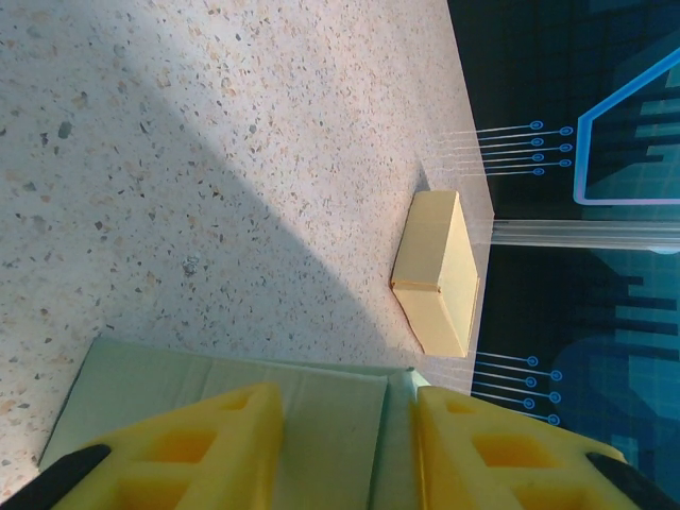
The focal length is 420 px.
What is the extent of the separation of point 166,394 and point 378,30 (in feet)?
0.97

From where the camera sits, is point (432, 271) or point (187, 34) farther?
point (432, 271)

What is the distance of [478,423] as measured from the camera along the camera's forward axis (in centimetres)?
7.1

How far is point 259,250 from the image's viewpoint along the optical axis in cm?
20.1

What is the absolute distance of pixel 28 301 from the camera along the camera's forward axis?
0.375 ft

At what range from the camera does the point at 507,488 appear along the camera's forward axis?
56mm

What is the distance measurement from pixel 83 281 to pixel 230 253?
0.212 ft

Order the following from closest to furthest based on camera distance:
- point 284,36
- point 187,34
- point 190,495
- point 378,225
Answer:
point 190,495, point 187,34, point 284,36, point 378,225

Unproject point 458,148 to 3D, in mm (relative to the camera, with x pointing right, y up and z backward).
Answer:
(156, 140, -542)

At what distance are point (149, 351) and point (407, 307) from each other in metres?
0.27

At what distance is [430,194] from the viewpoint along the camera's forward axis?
15.12 inches

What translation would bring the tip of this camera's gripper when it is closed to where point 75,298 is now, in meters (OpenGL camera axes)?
(-0.082, 0.021, -0.032)

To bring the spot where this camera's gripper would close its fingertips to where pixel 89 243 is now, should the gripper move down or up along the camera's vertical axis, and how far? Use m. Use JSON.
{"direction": "up", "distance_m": 0.038}

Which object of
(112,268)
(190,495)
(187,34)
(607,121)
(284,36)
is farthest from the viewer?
(607,121)

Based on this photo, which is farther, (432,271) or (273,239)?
(432,271)

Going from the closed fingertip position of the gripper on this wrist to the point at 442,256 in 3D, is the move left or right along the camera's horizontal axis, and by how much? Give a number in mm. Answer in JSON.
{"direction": "right", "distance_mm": 83}

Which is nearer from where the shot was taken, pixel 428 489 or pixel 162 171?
pixel 428 489

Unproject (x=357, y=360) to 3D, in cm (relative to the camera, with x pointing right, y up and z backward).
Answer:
(1.3, -7.8, -30.4)

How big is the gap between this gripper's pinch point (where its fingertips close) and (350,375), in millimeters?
7

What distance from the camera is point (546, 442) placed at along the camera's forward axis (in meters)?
0.07

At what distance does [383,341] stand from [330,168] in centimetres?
16.0

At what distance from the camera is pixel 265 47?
0.646 feet

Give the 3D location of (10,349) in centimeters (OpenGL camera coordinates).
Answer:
(-9.0, -2.6, -11.1)

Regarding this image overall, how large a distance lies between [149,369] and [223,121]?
0.11 m

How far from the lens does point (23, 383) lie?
0.375 feet

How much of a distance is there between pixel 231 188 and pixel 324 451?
0.13 m

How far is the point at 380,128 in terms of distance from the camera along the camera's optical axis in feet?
1.05
